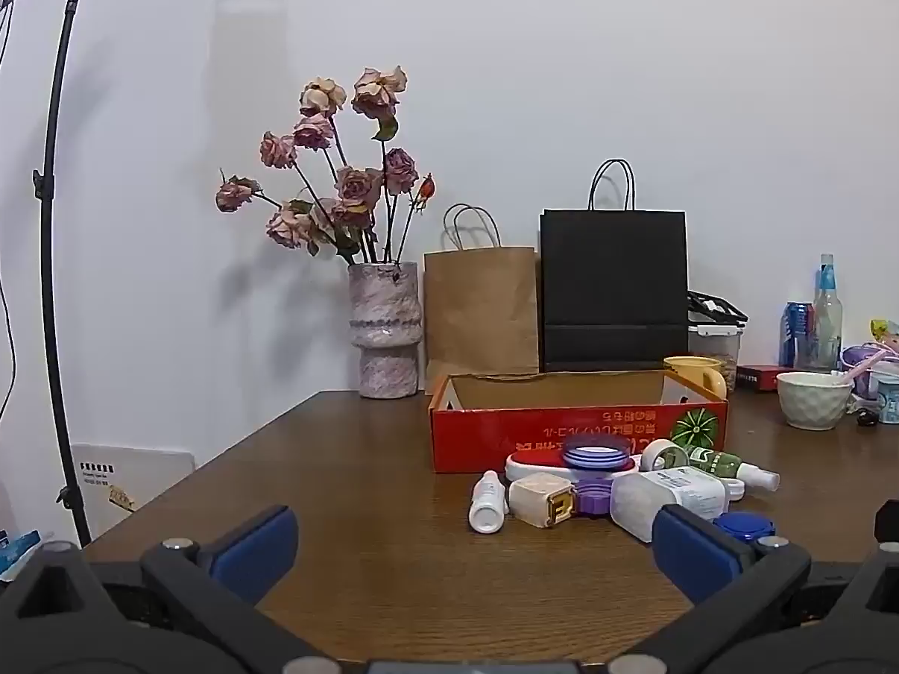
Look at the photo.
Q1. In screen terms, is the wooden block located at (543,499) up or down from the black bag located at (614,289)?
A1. Down.

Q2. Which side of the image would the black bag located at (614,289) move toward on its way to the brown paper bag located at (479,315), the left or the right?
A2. Left.

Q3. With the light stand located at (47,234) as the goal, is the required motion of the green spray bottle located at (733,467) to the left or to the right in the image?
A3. Left.

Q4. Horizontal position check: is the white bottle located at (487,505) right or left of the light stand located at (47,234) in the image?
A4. Right.

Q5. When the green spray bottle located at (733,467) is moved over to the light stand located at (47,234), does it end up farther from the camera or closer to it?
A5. Farther.

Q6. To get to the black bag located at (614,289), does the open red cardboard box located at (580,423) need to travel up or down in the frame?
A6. Up.

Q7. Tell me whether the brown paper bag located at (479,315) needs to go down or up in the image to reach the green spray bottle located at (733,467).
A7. Down.

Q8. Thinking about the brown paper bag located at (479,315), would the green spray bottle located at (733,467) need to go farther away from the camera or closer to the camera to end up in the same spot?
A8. Farther.

